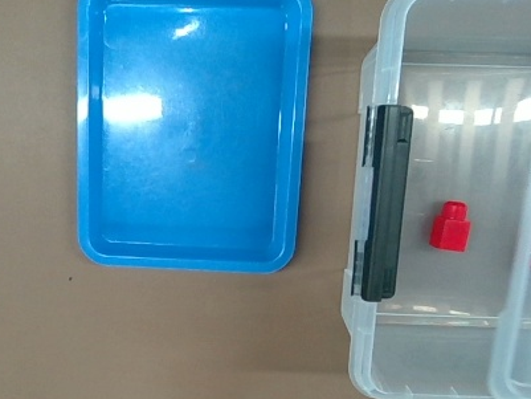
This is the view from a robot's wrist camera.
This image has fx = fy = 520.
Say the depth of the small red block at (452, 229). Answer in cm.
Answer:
Its depth is about 59.7 cm.
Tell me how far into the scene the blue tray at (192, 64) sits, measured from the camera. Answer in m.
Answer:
0.604 m.
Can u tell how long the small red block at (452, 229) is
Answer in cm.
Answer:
5.6 cm, roughly.
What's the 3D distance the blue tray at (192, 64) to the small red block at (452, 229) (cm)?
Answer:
My estimate is 36.1 cm.
